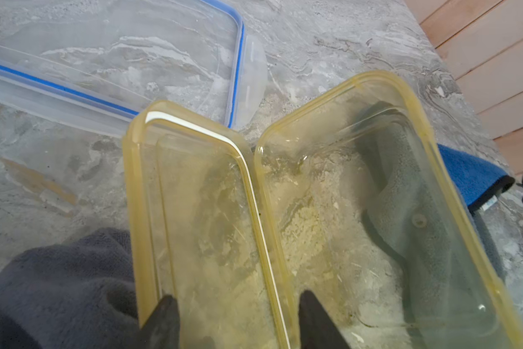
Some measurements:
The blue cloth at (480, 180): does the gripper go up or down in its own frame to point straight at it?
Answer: For pointing at the blue cloth at (480, 180), the required vertical shift in the gripper's own frame is down.
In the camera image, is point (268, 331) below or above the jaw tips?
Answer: In the camera image, point (268, 331) is below the jaw tips.
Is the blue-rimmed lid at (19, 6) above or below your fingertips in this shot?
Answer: In the shot, the blue-rimmed lid at (19, 6) is above the fingertips.
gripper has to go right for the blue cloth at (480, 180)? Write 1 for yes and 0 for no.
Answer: 1
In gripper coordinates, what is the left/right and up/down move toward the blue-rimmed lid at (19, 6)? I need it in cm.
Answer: Aligning the claw with the blue-rimmed lid at (19, 6) in the end effector's frame takes 15.8 cm to the left and 8.0 cm up.
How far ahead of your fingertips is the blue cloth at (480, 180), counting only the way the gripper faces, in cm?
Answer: The approach depth from the fingertips to the blue cloth at (480, 180) is about 19.4 cm.
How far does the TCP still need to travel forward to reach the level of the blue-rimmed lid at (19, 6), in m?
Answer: Along the gripper's pointing direction, the blue-rimmed lid at (19, 6) lies ahead of the fingertips by 0.160 m.
